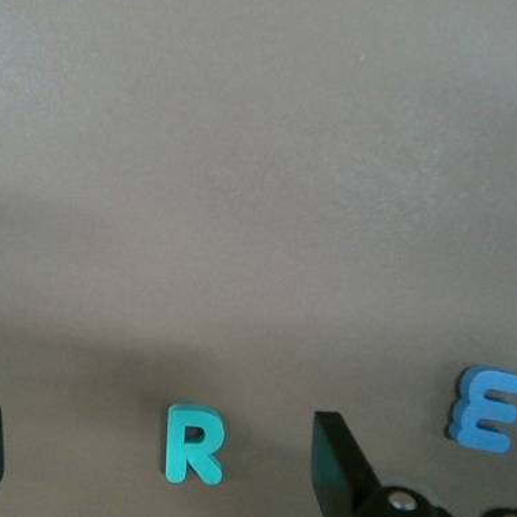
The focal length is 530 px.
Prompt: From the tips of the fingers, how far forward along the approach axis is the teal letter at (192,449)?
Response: About 62 mm

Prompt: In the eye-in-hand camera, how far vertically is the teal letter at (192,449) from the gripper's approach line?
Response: 36 mm down

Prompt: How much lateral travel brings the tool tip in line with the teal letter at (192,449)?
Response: 10 mm right

